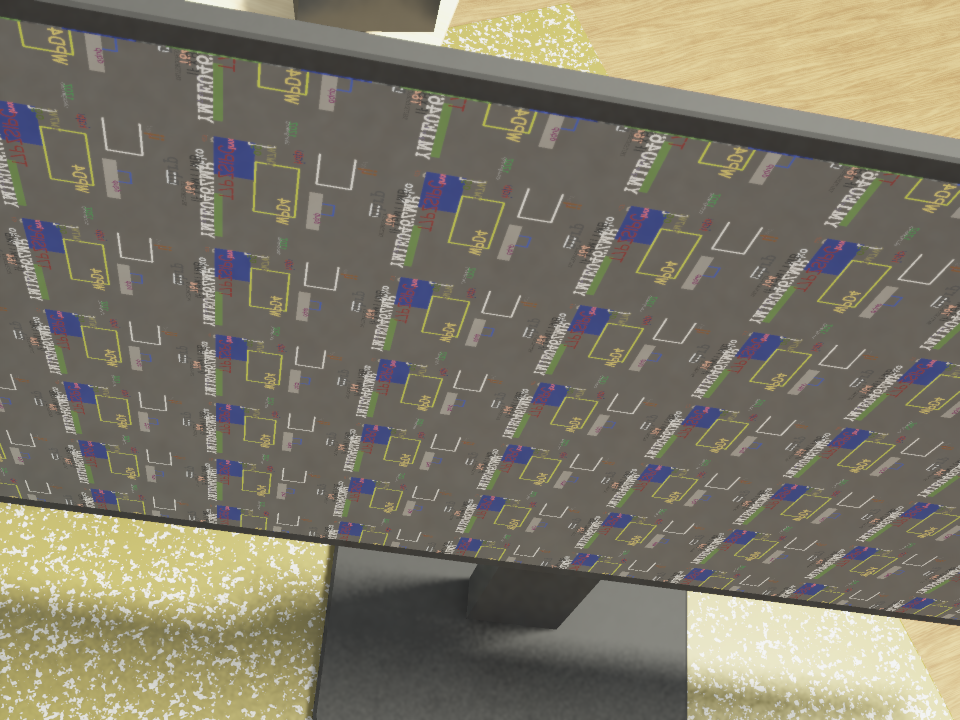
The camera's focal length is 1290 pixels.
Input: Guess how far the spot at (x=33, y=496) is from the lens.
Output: 60.1 centimeters
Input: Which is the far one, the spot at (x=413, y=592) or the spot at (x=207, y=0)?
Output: the spot at (x=413, y=592)
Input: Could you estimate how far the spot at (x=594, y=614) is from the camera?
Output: 77.9 centimeters
